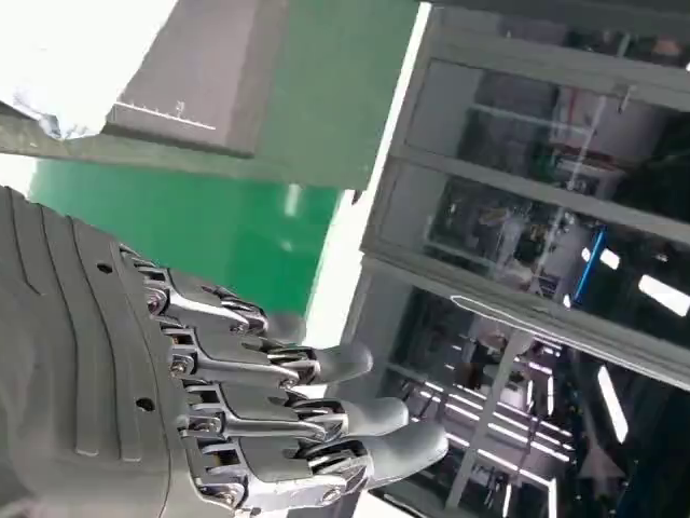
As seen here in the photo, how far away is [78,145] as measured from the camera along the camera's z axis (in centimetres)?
30.1

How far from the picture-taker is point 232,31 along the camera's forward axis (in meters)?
0.347

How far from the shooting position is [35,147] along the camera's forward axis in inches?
11.02

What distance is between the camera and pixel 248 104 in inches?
15.34

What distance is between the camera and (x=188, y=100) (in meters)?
0.332

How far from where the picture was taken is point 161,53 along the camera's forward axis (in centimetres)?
29.9

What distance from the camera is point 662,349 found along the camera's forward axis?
2.098 metres

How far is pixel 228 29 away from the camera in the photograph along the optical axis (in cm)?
34.2

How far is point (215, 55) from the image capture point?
33.9 cm
